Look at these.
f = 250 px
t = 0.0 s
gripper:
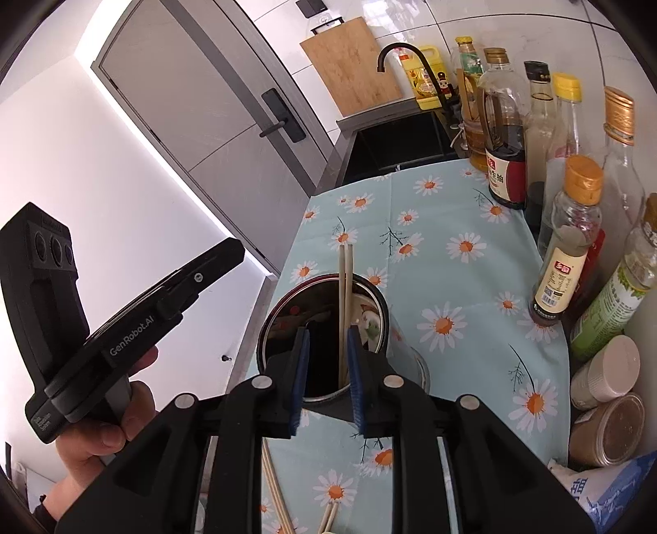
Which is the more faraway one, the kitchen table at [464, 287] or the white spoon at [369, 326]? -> The kitchen table
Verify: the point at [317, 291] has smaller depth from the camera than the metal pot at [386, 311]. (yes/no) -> No
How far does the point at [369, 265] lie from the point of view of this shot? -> ~40.7 cm
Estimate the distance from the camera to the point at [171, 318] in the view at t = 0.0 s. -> ~9.9 cm
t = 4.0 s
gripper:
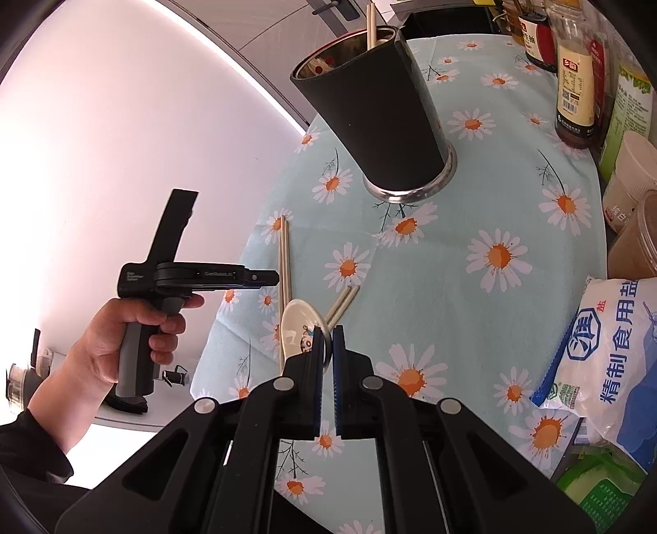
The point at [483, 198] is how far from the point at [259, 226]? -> ~32.1 cm
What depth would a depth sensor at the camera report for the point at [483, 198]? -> ~20.6 cm
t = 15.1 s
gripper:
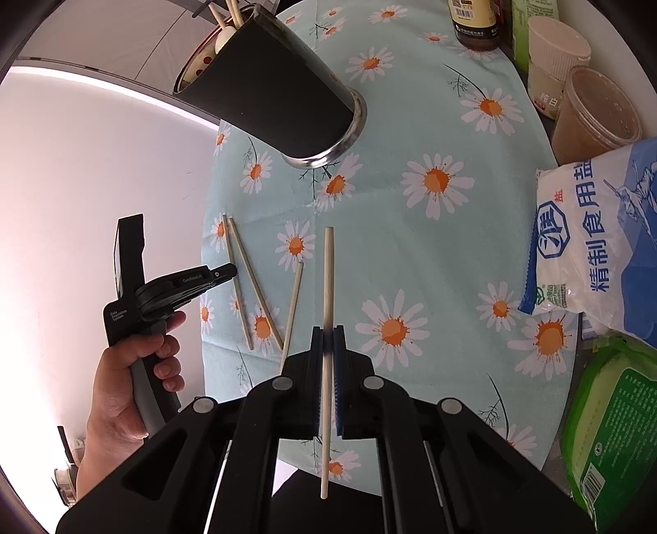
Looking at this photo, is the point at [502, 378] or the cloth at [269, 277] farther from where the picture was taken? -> The cloth at [269, 277]
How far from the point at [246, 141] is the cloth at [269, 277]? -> ~21.6 cm
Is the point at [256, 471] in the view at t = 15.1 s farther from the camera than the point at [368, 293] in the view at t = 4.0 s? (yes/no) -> No
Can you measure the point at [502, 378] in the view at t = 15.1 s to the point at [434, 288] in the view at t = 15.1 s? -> ~9.5 cm
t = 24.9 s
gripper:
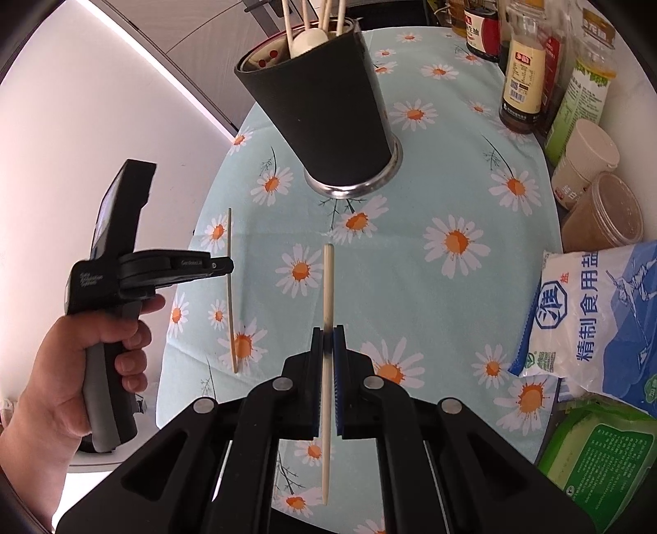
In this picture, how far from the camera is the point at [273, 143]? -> ~33.6 cm
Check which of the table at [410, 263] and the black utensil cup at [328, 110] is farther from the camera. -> The table
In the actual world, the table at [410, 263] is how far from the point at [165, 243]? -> ~149.9 cm
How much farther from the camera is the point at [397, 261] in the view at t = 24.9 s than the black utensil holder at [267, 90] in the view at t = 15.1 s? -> 7.0 cm
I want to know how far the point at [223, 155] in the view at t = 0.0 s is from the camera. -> ~114.8 cm
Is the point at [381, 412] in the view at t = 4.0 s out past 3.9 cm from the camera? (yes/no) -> Yes
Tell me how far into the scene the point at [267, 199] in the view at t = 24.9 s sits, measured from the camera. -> ~30.4 cm
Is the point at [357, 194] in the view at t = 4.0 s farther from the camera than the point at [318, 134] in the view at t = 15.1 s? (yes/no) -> Yes
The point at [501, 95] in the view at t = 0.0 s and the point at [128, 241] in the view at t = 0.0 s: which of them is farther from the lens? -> The point at [128, 241] in the view at t = 0.0 s
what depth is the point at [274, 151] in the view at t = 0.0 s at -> ~109.2 cm
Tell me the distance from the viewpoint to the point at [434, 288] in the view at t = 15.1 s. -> ~18.6 cm
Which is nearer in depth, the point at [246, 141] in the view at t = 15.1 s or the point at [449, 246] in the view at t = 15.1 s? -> The point at [449, 246] in the view at t = 15.1 s
